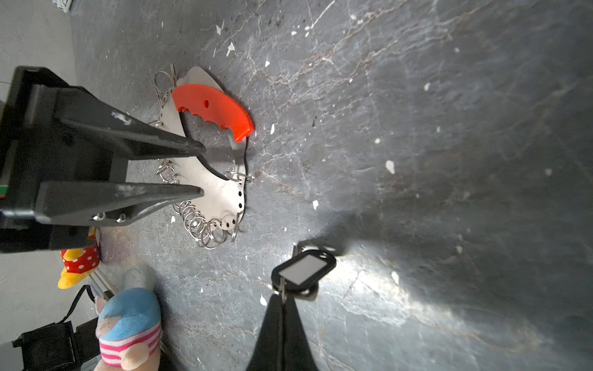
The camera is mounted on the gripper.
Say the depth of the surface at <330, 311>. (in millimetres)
About 139 mm
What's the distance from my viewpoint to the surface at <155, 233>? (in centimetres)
About 30.1 cm
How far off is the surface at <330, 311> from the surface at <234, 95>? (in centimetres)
About 17.3 cm
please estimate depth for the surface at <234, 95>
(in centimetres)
About 17.8 cm
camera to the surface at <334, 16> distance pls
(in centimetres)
About 12.2 cm
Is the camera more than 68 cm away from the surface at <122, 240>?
No
